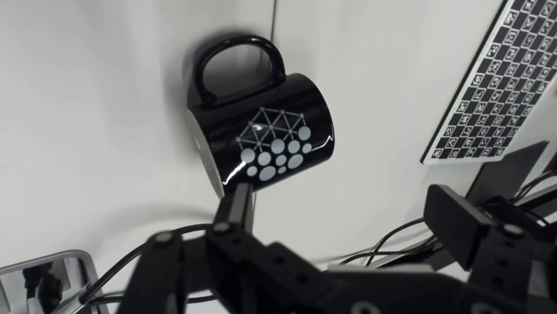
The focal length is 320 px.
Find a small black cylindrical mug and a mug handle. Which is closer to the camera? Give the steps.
Small black cylindrical mug: at (262, 129), depth ≈ 23.1 cm
Mug handle: at (250, 39), depth ≈ 25.5 cm
Compare the depths: 23.1 < 25.5
Closer to the camera: small black cylindrical mug
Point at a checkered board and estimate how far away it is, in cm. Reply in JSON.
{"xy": [509, 76], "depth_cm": 50.4}
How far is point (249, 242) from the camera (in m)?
0.106
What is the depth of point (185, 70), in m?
0.261
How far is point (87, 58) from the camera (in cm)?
22.3
